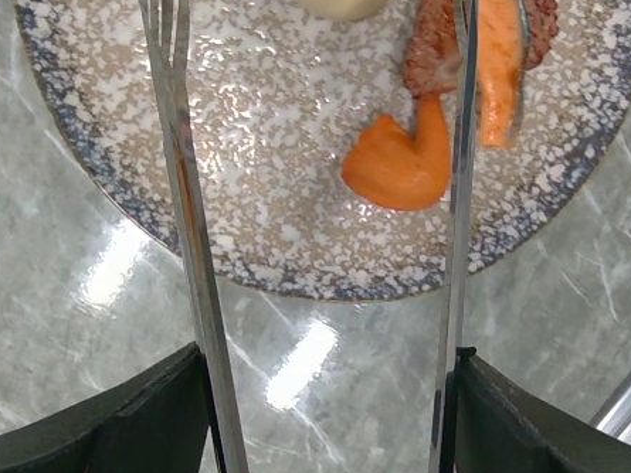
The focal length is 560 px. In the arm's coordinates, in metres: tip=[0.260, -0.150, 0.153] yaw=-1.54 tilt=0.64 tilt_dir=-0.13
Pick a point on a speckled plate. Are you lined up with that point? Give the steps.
Speckled plate: pixel (287, 84)
Spot straight below the gripper: (310, 261)
Gap right in the image ~ -0.009 m
Gap up in the image ~ 0.082 m
Image right, in the arm's axes = (cos(yaw), sin(yaw)) = (cos(-1.54), sin(-1.54)) = (0.031, -1.000)
Image up, in the arm's axes = (-sin(yaw), cos(yaw)) = (1.000, 0.031)
Move = gap right * image right + gap up * image up = -0.009 * (0.031, -1.000) + 0.082 * (1.000, 0.031) = (0.082, 0.012) m
Target = tip + move = (0.260, -0.150) + (0.082, 0.012) = (0.342, -0.138) m
Distance to move = sqrt(0.082**2 + 0.012**2) = 0.083 m
Lined up (within 0.02 m)? 0.083 >= 0.02, so no
